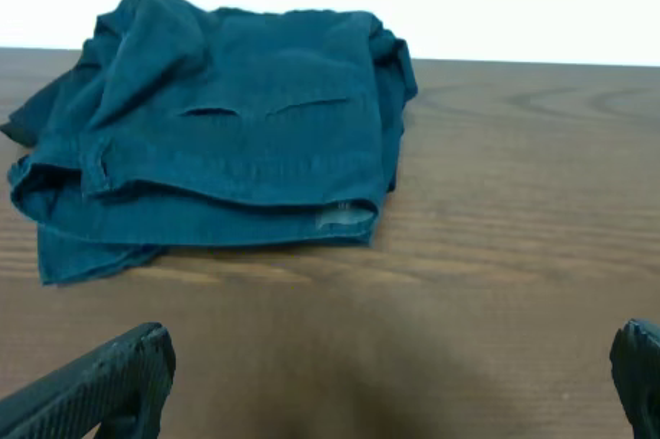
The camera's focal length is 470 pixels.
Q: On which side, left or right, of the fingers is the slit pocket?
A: left
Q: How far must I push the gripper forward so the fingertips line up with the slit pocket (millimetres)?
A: 244
